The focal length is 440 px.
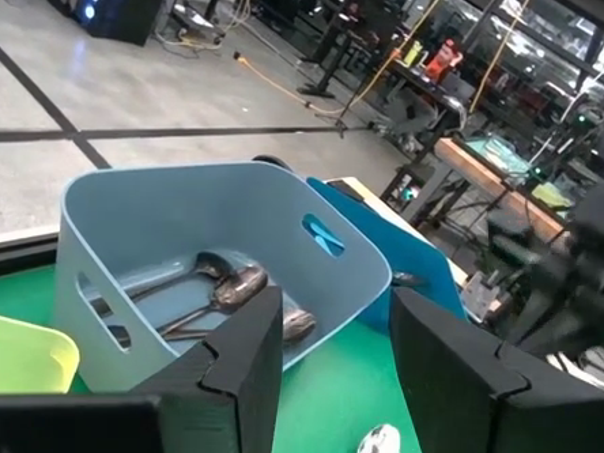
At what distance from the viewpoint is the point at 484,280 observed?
0.81 meters

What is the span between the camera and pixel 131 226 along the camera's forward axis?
357mm

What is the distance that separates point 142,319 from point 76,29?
3.23 meters

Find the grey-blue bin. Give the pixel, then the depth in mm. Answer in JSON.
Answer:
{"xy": [211, 240], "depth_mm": 473}

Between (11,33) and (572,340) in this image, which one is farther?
(11,33)

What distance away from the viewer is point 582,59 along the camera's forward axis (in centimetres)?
397.5

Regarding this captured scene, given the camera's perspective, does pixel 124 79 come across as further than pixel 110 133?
Yes

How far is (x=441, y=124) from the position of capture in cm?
370.5

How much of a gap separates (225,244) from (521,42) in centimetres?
457.6

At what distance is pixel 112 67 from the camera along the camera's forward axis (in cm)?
267.5

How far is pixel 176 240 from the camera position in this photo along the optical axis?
0.42 metres

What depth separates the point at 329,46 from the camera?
489.4cm

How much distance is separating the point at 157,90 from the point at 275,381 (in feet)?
9.67

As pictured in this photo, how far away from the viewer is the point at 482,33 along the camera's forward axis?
13.782 ft

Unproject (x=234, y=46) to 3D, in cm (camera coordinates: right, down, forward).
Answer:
(-67.9, -180.4, 442.1)

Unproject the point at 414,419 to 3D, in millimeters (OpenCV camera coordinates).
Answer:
(23, 40, 91)

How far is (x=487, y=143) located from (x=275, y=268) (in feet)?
6.71

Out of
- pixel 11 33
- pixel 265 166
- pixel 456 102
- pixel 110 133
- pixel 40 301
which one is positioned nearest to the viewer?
pixel 40 301
